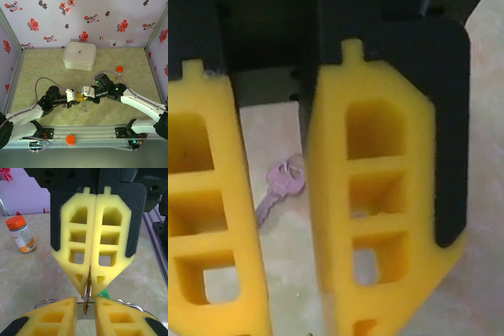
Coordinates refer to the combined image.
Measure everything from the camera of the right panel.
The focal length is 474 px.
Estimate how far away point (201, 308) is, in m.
0.087
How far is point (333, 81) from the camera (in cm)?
8.1
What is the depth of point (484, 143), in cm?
34.0
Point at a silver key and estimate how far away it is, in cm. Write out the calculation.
Location: (281, 186)
Endpoints: (267, 175), (286, 198)
Apparent span = √((286 - 267)² + (198 - 175)²) = 30 px
Real span ≈ 2.0 cm
Depth = focal length · real span / apparent span = 474 · 2.0 / 30 = 31.6 cm
